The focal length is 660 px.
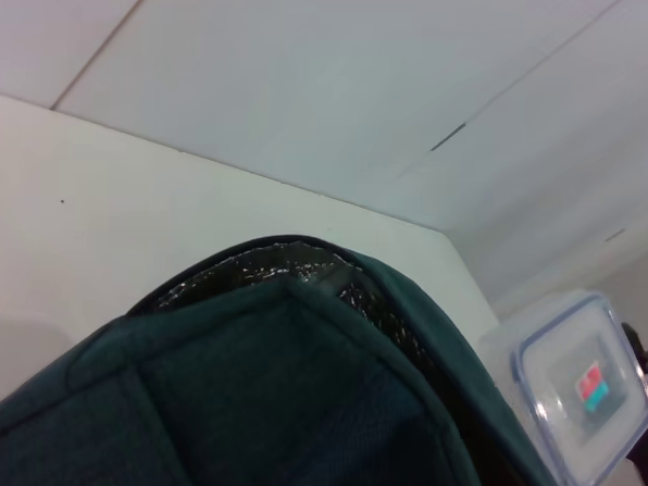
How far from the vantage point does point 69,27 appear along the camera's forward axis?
1.274 feet

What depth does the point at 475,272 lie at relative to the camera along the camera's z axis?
1.131 m

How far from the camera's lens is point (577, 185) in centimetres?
96.2

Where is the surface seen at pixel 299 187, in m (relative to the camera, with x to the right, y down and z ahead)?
(-0.024, -0.055, 0.650)

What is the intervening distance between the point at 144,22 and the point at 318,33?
12.5 centimetres

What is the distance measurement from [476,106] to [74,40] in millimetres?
387

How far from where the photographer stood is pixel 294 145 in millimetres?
582

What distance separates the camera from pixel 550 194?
94.5 centimetres

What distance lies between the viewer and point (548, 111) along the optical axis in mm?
719

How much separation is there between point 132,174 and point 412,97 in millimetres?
259

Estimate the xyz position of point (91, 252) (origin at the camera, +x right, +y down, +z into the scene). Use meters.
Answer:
(-0.138, 0.006, 0.394)

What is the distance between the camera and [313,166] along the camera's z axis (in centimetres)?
62.5

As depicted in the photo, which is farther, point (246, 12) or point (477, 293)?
point (477, 293)

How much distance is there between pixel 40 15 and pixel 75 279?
149 millimetres

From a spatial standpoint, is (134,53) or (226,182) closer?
(134,53)

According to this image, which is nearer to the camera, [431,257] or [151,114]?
[151,114]

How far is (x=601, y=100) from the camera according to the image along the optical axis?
2.458 ft

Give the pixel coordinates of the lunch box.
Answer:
(582, 386)
